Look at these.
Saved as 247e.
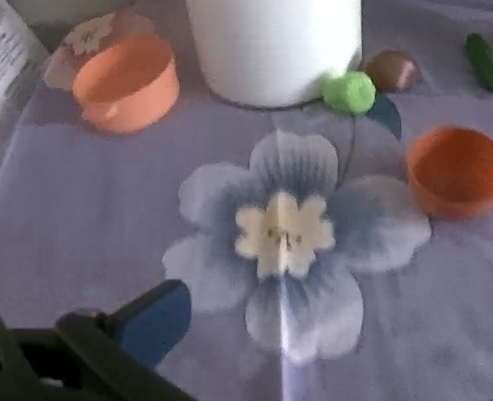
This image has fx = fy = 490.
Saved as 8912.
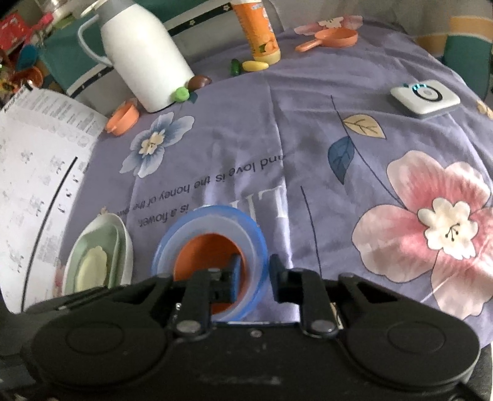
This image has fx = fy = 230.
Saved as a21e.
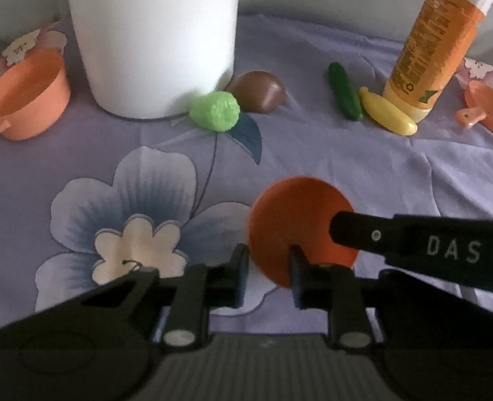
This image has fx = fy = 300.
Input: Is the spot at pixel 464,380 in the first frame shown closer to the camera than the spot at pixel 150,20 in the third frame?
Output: No
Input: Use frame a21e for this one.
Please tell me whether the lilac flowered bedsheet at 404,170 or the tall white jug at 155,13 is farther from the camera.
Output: lilac flowered bedsheet
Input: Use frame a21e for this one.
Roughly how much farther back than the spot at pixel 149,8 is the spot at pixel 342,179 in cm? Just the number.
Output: 6.2
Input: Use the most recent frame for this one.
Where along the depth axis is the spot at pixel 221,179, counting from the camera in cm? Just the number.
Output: 21.4
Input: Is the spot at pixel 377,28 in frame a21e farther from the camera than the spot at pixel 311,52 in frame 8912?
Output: No
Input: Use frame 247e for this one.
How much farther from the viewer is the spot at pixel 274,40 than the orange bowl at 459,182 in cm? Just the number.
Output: 5.2
